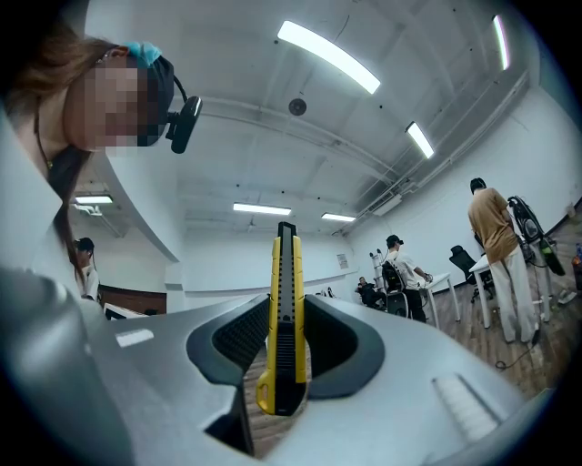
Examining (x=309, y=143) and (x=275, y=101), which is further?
(x=309, y=143)

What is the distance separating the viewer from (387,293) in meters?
1.453

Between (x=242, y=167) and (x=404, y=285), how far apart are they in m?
3.015

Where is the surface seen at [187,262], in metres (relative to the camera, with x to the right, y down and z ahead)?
(-2.291, 0.795, 2.694)

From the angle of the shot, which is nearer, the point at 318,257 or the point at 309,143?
the point at 309,143

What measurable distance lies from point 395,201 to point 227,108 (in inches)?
160.35

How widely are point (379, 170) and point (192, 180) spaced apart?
13.613 ft

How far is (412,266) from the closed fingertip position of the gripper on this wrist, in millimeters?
2003

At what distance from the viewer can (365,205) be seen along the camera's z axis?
13.109 ft

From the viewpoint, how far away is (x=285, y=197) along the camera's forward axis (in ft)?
10.244

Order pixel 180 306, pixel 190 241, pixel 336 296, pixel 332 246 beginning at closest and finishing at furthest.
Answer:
1. pixel 180 306
2. pixel 190 241
3. pixel 336 296
4. pixel 332 246

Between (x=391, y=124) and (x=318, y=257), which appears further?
(x=318, y=257)

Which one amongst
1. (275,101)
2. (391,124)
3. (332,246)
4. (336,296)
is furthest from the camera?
(332,246)

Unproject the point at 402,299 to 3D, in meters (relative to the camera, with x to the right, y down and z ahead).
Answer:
(1.395, 0.876, 1.268)

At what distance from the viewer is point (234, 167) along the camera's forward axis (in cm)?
223.3

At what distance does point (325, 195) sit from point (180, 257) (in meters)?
3.684

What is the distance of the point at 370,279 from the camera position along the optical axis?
3.837 m

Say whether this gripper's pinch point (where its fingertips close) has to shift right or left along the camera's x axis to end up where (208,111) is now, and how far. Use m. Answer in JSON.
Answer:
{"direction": "left", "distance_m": 1.058}

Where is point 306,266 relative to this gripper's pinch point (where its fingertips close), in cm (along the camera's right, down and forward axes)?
(55.0, 103.2, 367.9)

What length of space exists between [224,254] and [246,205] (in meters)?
1.541

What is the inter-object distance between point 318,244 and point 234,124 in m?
3.778

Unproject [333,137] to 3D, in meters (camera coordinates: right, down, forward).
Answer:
(0.800, -1.583, 2.094)

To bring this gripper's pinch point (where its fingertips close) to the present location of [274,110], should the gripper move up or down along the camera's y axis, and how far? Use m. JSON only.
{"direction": "up", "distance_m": 1.662}

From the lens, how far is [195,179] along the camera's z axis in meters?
2.224

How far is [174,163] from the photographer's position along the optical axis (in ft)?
6.006

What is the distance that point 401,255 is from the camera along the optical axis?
141.7 centimetres

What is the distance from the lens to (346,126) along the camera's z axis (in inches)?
76.31
